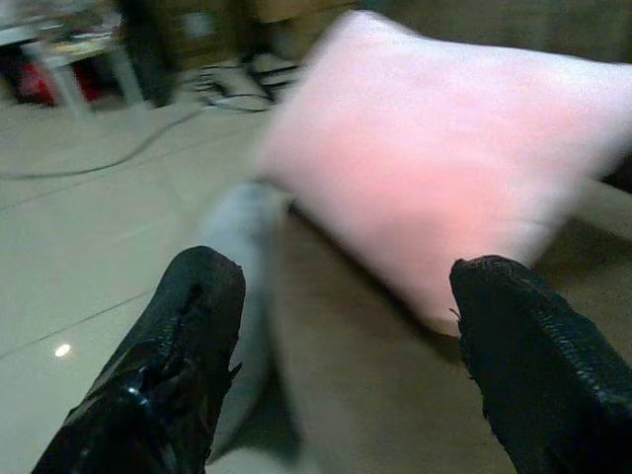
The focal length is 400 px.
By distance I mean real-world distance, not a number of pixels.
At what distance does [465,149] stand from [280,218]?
28.6cm

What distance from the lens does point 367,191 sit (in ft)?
1.213

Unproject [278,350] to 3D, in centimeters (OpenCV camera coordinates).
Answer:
(-4.1, 12.7, 43.4)

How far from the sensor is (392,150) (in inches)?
14.36

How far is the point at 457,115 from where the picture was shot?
350 mm

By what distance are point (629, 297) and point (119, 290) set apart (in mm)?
969

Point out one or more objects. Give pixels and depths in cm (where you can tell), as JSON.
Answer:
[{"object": "pink pillow", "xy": [444, 149], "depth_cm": 34.1}, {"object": "grey pillow", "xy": [237, 257]}]

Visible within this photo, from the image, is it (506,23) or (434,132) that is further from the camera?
(506,23)

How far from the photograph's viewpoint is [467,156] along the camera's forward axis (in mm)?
331

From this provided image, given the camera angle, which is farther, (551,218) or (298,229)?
(298,229)

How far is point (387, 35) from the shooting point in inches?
18.63

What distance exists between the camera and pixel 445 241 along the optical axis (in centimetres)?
31.7

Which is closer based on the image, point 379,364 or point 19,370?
point 379,364

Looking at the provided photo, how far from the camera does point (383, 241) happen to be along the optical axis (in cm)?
35.4

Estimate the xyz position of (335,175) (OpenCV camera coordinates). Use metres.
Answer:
(0.018, -0.058, 0.401)

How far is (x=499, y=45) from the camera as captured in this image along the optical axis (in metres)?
0.534

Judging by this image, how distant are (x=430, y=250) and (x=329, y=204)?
0.124 meters

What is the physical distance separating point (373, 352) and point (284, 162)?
24.3 cm
